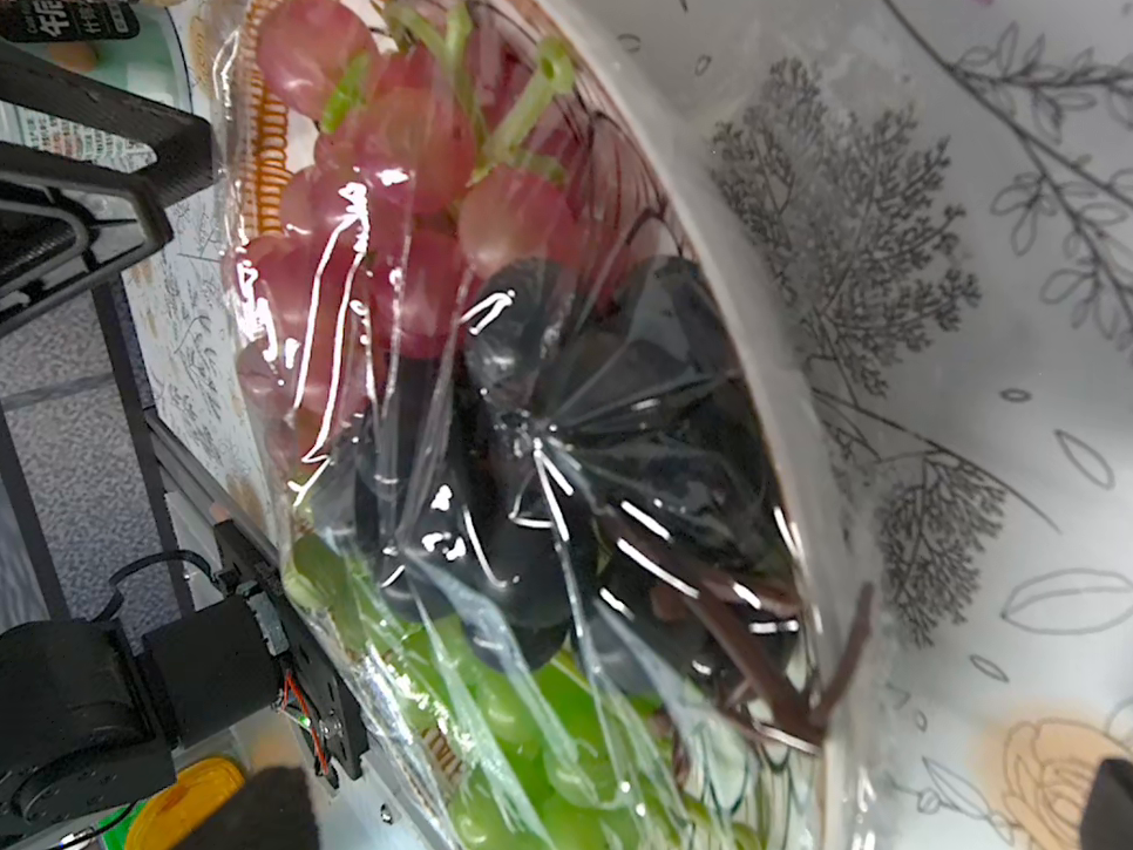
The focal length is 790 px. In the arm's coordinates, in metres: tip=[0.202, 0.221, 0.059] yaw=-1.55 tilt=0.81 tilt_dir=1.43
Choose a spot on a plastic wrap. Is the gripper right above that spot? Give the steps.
Plastic wrap: at (583, 575)
Going straight down, the gripper lands at: (915, 613)
Error right in the image ~ -0.026 m
Error up in the image ~ 0.016 m
Image right, in the arm's axes = (cos(yaw), sin(yaw)) = (cos(-1.55), sin(-1.55)) = (0.021, -1.000)
Image up, in the arm's axes = (-sin(yaw), cos(yaw)) = (1.000, 0.021)
Move = error right * image right + error up * image up = -0.026 * (0.021, -1.000) + 0.016 * (1.000, 0.021) = (0.015, 0.026) m
Goal = tip + move = (0.202, 0.221) + (0.015, 0.026) = (0.217, 0.247) m
Length of the move = sqrt(0.015**2 + 0.026**2) = 0.030 m
Lined up (within 0.02 m)? 0.030 >= 0.02, so no
